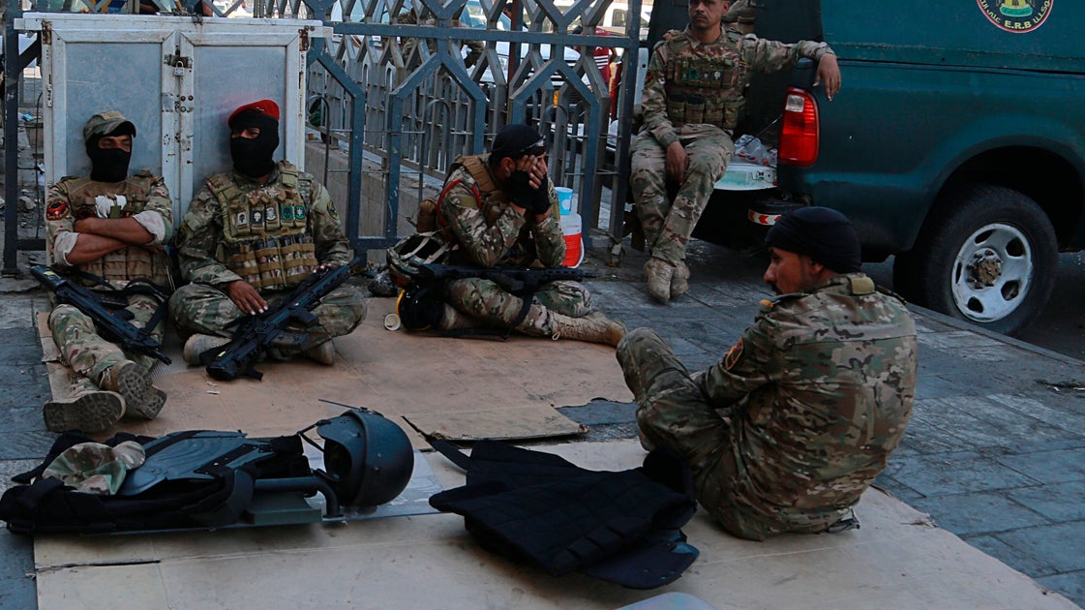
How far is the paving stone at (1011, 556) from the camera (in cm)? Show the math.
Endpoints: (966, 537), (1056, 571)
Physical size: about 30.8 cm
Size in pixels = sqrt((1056 - 966)^2 + (571 - 537)^2) = 96 px
Focal length: about 1160 px
Distance = focal length * physical size / size in pixels = 1160 * 30.8 / 96 = 372.2 cm
